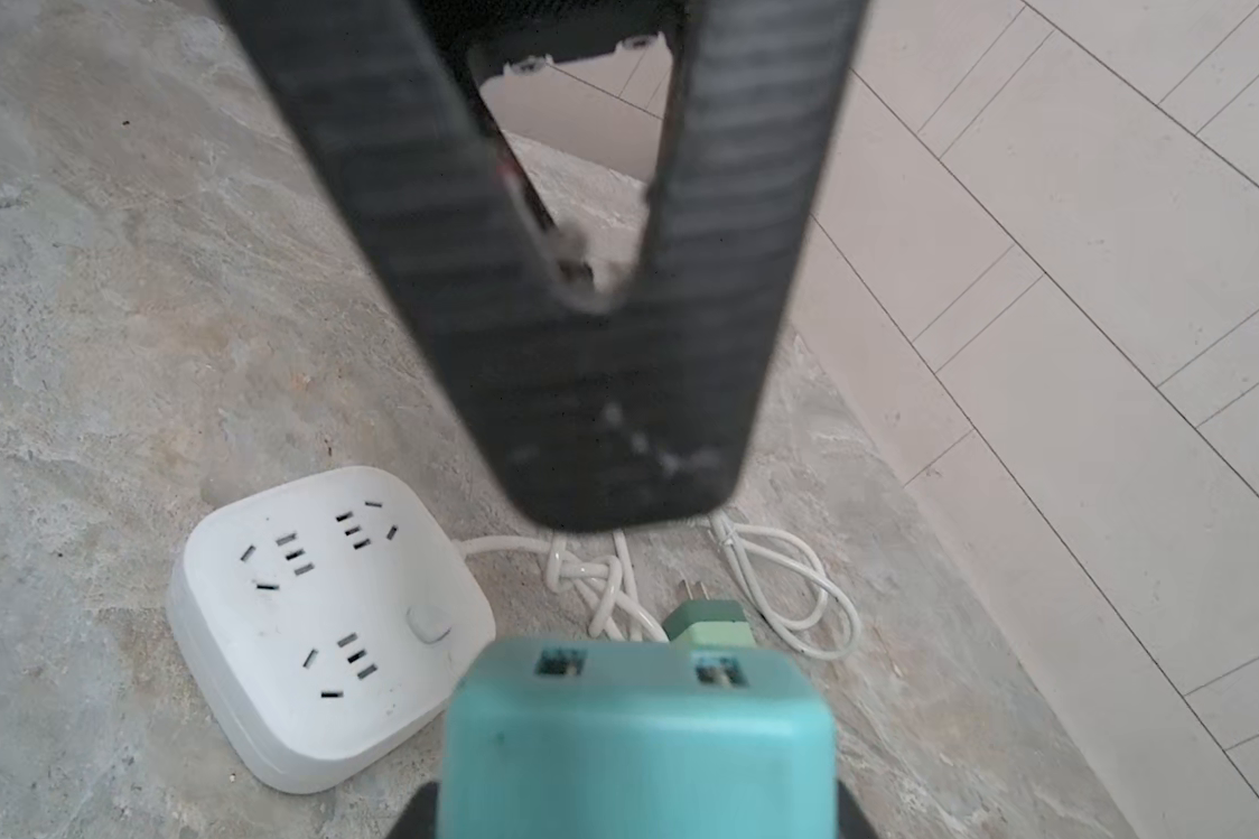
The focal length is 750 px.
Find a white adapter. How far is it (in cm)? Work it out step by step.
Location: (330, 613)
Endpoints: (252, 496), (401, 741)
Apparent size = √((401 - 252)² + (741 - 496)²) = 287 px
True size ≈ 9.9 cm
Distance = focal length × true size / apparent size = 750 × 9.9 / 287 = 25.9 cm
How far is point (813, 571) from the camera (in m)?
0.501
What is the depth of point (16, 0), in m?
0.427
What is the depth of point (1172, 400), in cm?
56.9
